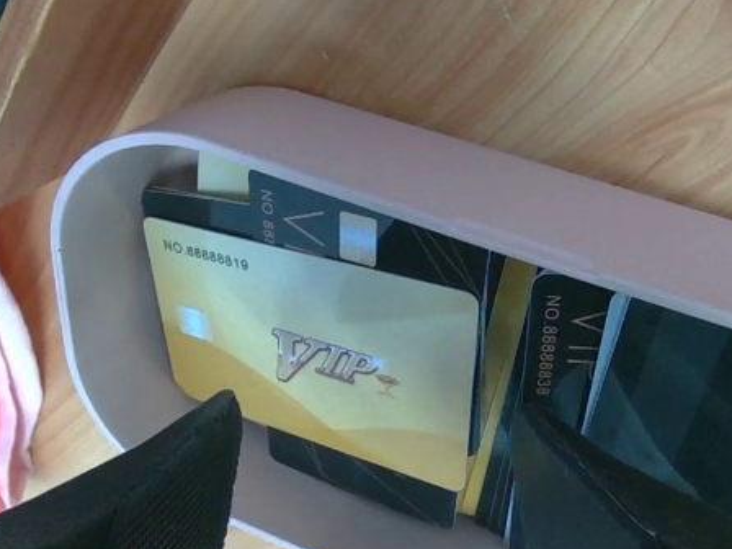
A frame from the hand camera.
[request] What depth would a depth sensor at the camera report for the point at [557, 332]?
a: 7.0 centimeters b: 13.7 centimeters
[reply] b
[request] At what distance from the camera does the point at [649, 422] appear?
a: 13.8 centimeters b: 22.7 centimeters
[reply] a
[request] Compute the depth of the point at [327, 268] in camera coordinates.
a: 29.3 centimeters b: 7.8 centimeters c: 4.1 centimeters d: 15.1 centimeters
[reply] d
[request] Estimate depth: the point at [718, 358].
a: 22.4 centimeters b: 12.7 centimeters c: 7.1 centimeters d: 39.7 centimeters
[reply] b
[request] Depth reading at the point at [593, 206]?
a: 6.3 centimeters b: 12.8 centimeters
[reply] b
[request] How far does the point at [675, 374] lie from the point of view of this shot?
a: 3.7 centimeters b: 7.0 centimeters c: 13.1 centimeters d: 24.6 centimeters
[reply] c
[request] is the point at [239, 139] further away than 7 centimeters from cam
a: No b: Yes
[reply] b
